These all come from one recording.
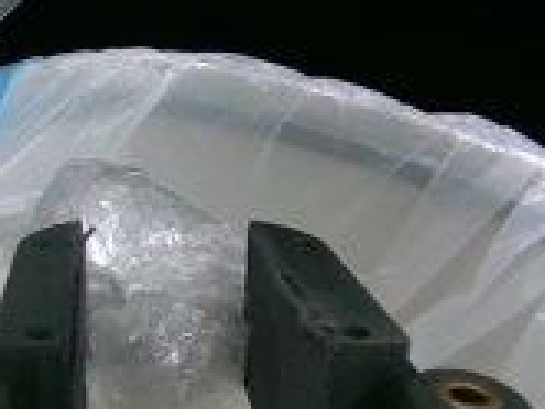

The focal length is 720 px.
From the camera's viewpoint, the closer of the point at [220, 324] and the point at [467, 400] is the point at [467, 400].
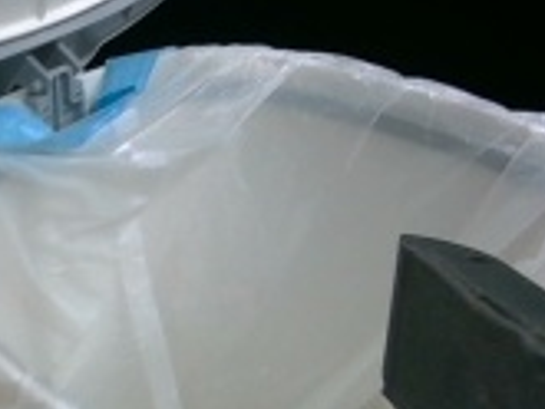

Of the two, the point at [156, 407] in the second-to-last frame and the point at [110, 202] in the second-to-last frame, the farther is the point at [110, 202] in the second-to-last frame.
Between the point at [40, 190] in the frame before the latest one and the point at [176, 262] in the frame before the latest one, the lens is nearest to the point at [176, 262] in the frame before the latest one.
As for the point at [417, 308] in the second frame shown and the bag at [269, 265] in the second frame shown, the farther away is the bag at [269, 265] in the second frame shown.
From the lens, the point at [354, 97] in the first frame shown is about 22.3 cm away.
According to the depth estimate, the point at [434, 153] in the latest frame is 27.4 cm from the camera.
